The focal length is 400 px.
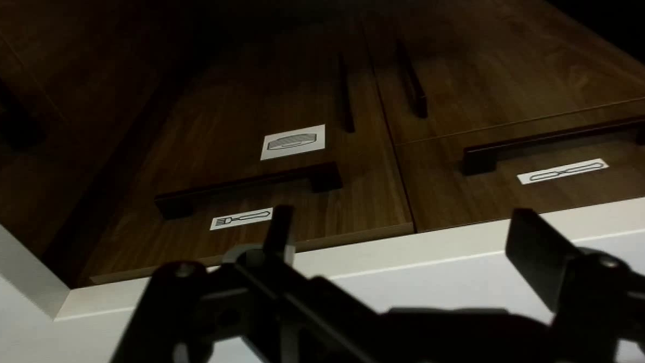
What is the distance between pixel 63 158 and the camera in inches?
18.81

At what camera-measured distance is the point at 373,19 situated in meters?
0.902

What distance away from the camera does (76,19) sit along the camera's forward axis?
558mm

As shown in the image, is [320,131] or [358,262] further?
[320,131]

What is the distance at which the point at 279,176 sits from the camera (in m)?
0.442

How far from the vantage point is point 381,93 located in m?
0.623

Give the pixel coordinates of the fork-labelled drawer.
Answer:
(252, 199)

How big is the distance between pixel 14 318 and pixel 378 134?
1.488ft

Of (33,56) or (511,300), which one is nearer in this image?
(511,300)

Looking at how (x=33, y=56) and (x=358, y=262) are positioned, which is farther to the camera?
(x=33, y=56)

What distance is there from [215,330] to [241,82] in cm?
72.3

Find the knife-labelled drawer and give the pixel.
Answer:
[545,193]

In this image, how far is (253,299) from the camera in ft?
0.365

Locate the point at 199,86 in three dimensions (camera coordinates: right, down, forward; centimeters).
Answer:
(-25.2, -19.6, 81.5)

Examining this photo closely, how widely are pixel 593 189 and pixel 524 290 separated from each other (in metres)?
0.121

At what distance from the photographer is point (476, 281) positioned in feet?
1.193

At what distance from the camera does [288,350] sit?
3.90 inches

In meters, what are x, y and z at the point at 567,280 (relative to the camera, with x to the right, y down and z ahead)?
(0.076, 0.031, 0.123)

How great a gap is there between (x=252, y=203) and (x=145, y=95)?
0.370 metres

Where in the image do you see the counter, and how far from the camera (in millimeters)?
[356, 259], 377 millimeters
